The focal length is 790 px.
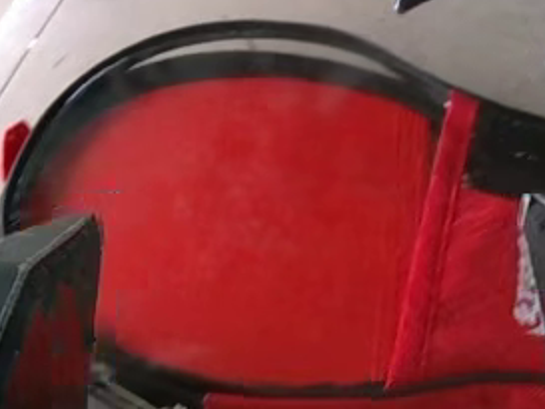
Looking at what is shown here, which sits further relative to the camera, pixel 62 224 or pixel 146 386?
pixel 146 386

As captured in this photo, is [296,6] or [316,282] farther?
[296,6]

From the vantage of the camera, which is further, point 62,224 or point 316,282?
point 316,282

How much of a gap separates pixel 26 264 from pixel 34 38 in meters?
0.30

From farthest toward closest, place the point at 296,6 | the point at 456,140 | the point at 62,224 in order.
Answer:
the point at 296,6 > the point at 456,140 > the point at 62,224

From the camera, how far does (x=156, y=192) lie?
0.907ft

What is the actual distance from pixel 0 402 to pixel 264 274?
19.4 centimetres

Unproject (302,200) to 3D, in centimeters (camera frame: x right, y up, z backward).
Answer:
(1.0, 0.1, -27.6)

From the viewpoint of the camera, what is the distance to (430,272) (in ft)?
0.83

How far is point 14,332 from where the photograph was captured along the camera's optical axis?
69 mm

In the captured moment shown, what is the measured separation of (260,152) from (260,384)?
93 millimetres

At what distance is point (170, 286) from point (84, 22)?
167mm

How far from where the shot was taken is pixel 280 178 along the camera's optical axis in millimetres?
282

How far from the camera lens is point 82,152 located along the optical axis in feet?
0.95

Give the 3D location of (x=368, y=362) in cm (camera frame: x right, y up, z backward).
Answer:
(2.9, -4.7, -23.6)

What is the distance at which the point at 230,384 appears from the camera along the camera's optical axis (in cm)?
23.1

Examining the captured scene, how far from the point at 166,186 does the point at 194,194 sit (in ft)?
0.04

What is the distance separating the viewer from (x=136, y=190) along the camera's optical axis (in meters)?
0.28

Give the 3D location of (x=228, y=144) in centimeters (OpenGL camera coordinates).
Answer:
(-1.6, 2.2, -29.2)

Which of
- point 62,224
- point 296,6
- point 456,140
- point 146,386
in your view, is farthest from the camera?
point 296,6

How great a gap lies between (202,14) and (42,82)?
0.08 metres

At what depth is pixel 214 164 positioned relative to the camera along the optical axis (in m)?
0.28

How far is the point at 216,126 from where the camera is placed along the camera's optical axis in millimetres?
299
